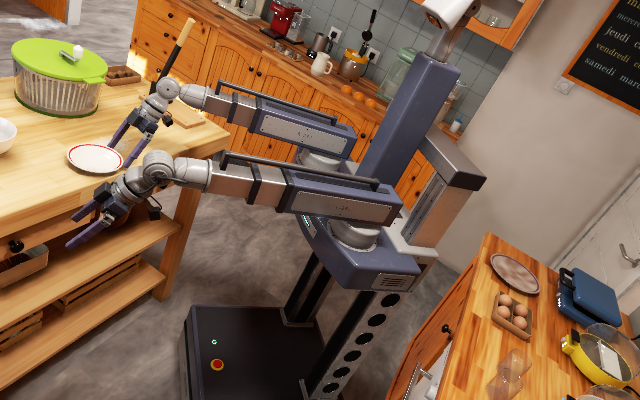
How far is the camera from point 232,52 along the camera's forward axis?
2.85 m

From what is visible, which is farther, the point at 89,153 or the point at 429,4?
the point at 89,153

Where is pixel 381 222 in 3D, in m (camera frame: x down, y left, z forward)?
(0.059, -0.162, 1.193)

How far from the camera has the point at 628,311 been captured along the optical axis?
1.81 m

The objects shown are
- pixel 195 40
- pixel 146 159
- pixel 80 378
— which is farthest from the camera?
pixel 195 40

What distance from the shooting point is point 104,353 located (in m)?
1.80

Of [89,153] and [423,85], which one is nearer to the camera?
[423,85]

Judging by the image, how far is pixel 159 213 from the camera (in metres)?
1.01

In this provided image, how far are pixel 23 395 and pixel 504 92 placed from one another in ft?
9.29

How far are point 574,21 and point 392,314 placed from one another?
6.875 ft

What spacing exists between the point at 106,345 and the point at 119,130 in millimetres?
992

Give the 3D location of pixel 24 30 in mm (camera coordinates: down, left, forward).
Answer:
(-1402, 2445, 3748)

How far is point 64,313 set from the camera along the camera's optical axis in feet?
5.53

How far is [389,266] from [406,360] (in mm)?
1055

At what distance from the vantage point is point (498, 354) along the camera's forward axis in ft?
4.19

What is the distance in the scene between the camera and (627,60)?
248.1 centimetres

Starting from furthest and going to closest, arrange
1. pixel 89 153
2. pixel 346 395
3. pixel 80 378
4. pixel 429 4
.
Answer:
1. pixel 346 395
2. pixel 80 378
3. pixel 89 153
4. pixel 429 4

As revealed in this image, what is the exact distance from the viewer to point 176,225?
1.86 m

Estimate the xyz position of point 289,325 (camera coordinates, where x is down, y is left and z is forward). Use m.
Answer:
(0.536, 0.130, 1.936)

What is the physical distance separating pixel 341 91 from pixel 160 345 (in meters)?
1.67

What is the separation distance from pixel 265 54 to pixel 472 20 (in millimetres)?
1187

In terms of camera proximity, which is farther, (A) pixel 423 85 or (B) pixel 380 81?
(B) pixel 380 81

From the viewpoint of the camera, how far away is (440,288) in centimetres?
309.0
